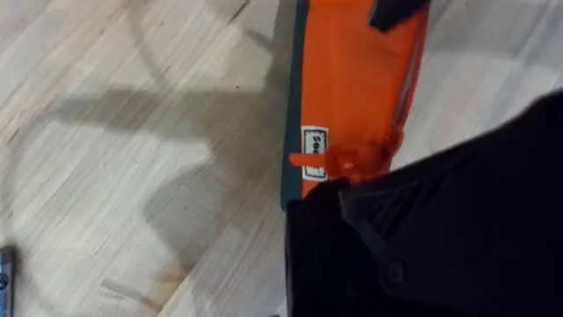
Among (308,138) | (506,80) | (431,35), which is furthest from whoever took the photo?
(506,80)

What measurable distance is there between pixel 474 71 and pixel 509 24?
63mm

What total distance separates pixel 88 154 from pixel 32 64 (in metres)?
0.065

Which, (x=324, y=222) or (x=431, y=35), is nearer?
(x=324, y=222)

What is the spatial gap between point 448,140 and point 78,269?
1.040 feet

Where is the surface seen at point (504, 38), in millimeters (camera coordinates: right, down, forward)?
(218, -119, 310)

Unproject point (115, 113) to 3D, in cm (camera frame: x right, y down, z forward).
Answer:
(-11.2, -3.3, 21.9)

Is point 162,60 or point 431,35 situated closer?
point 162,60

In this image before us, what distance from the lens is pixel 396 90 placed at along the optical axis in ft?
0.576

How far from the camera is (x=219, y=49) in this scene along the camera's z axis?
0.776 ft

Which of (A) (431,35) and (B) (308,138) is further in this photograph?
(A) (431,35)

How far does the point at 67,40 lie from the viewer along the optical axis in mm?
210

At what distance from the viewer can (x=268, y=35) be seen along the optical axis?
0.807 ft

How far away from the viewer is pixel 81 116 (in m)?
0.214

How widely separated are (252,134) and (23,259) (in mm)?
173

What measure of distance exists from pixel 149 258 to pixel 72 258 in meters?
0.048

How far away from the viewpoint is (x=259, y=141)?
24.8cm

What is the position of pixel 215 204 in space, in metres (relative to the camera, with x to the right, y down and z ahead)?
(-0.047, 0.032, 0.241)

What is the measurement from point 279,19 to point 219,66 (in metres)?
0.060

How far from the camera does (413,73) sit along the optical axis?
0.181m

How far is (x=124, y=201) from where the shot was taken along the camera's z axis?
0.223 meters

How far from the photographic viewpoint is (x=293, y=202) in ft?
0.525

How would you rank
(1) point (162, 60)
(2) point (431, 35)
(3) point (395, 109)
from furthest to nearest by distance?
(2) point (431, 35) > (1) point (162, 60) > (3) point (395, 109)
